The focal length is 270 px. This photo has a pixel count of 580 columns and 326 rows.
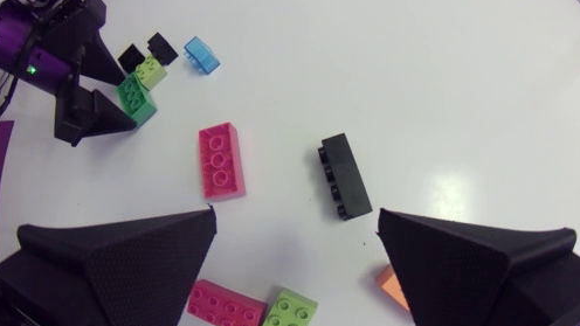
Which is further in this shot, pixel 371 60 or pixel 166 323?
pixel 371 60

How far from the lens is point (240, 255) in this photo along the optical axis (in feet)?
0.716

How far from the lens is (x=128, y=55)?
0.286m

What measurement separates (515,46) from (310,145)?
0.294 m

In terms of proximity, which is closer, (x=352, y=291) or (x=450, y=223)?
(x=450, y=223)

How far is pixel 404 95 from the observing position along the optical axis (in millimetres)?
230

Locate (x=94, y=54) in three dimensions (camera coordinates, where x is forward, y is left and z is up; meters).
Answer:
(0.223, 0.225, 0.119)

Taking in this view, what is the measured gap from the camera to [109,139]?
0.280 meters

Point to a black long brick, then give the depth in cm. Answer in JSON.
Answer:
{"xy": [345, 175], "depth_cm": 19.0}

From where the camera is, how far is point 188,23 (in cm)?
30.7

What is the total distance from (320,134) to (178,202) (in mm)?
150

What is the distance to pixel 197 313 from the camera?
7.48 inches

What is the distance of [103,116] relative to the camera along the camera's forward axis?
198 mm

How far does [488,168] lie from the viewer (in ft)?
0.647

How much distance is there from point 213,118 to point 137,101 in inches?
3.92

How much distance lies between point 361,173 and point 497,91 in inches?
7.06

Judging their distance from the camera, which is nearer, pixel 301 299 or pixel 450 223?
pixel 450 223

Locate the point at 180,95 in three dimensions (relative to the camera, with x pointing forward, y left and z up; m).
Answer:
(0.274, 0.123, 0.074)
